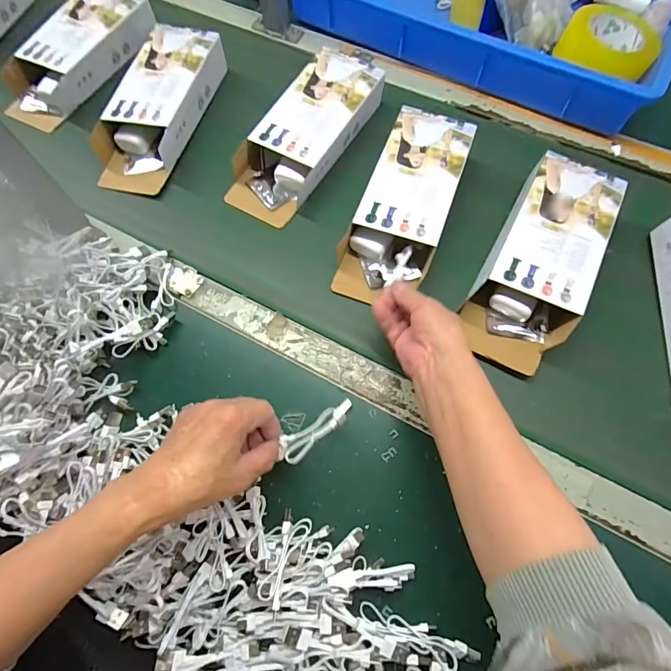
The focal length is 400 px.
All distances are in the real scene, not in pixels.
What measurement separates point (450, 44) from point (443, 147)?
186 millimetres

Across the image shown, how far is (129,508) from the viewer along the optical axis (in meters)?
0.27

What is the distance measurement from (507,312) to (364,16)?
486 mm

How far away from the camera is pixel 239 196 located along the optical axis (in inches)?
20.64

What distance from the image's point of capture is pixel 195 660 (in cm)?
32.2

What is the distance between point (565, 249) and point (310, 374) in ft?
0.99

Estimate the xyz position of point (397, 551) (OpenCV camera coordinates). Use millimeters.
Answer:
(56, 196, 366)

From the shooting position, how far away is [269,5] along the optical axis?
63.2 cm

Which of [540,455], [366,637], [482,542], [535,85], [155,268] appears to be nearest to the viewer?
[482,542]

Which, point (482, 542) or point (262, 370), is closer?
point (482, 542)

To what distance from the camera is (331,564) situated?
341 mm

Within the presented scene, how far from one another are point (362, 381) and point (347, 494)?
0.375 feet

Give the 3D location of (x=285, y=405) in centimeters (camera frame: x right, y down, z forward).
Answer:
(-5.1, 7.2, 41.8)

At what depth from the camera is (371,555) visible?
1.194ft

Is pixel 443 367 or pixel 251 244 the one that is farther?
pixel 251 244

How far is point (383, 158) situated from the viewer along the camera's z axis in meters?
0.48

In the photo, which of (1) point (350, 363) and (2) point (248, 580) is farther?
(1) point (350, 363)

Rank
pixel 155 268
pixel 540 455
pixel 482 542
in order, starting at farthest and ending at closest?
1. pixel 155 268
2. pixel 540 455
3. pixel 482 542

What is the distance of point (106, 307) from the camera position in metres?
0.43

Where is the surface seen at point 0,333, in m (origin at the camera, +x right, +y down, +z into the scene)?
(-0.309, -0.001, 0.373)

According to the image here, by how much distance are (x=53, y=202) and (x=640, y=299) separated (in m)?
0.68

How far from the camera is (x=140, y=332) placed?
1.365 feet

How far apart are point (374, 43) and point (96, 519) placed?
0.68 m
